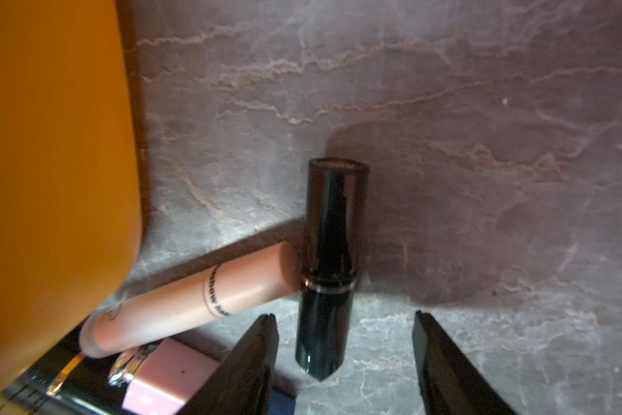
Operator: Set the gripper width for the peach tube: how wide is it (centimetres)? Tell me briefly.
Robot: Maybe 1.8 cm.
Operator: At what distance from the camera does the black lipstick appear (centimetres)? Tell me briefly.
Robot: Approximately 8.3 cm.
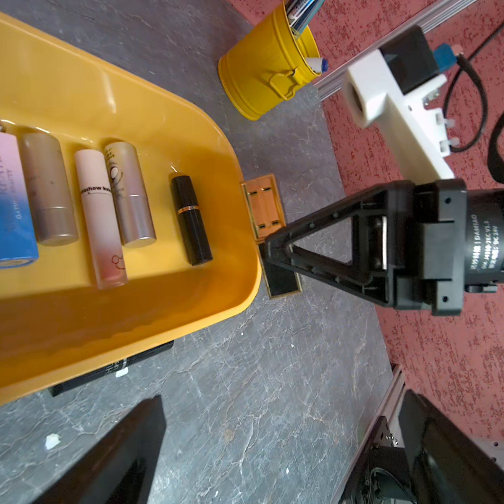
Operator: At what distance from the camera does the yellow pen cup appear (centimetres)? Tell me briefly.
Robot: Approximately 36.8 cm.
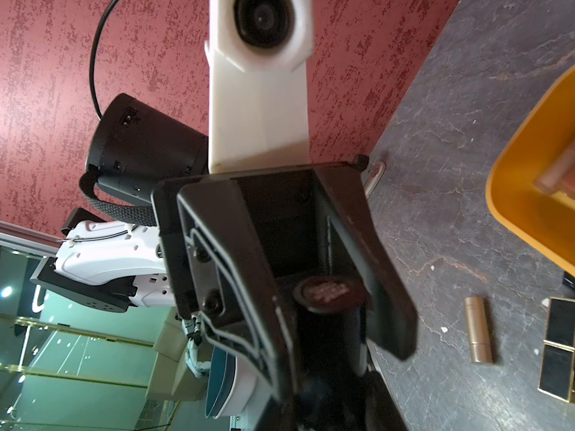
Operator: At what distance from the camera does the round brown end cap appear (centimetres)? Tell me briefly.
Robot: Approximately 7.5 cm.
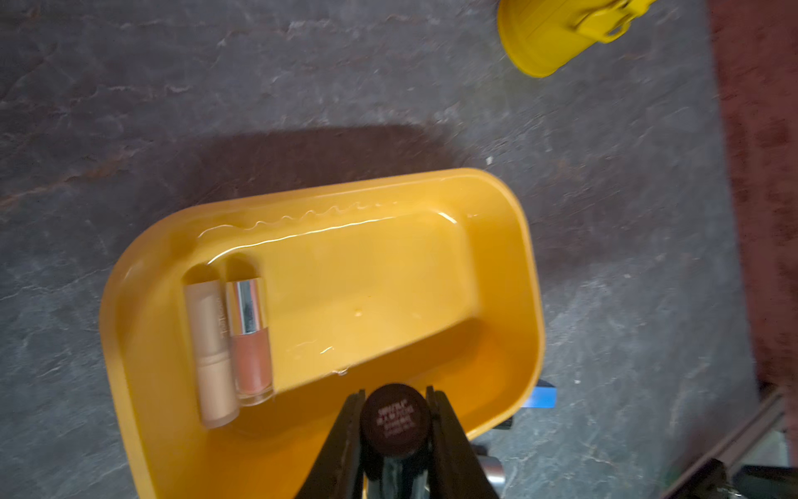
Operator: At what distance from the camera does the beige matte lipstick tube appear (centimetres)? Tell me briefly.
Robot: Approximately 17.2 cm.
